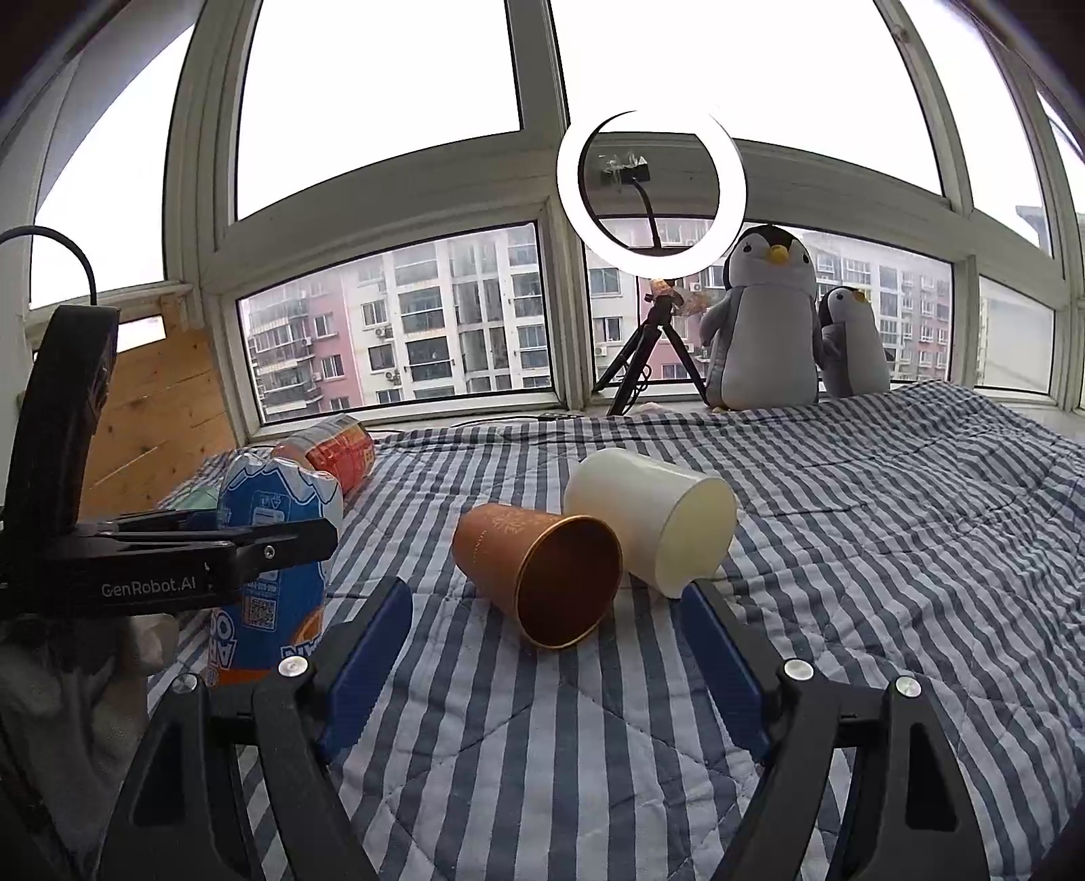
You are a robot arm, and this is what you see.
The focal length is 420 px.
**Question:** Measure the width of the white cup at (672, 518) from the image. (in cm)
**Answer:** 5.7 cm

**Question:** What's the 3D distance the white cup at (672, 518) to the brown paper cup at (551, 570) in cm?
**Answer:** 7.8 cm

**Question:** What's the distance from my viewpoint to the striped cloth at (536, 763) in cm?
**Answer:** 14.2 cm

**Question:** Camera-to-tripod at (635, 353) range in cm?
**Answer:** 52.2 cm

